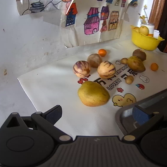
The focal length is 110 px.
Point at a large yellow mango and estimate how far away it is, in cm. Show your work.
Pixel: (93, 94)
Endpoints: (80, 85), (104, 104)
Apparent span = sqrt((104 - 80)^2 + (104 - 85)^2) = 31 px
Real span ≈ 6.5 cm
Depth = focal length * real span / apparent span = 110 * 6.5 / 31 = 23.1 cm
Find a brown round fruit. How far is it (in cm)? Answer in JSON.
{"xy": [95, 60], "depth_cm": 35.2}
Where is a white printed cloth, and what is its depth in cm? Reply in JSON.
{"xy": [48, 86], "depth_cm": 27.2}
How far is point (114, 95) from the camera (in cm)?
28.8
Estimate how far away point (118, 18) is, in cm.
47.8
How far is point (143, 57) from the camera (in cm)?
44.3
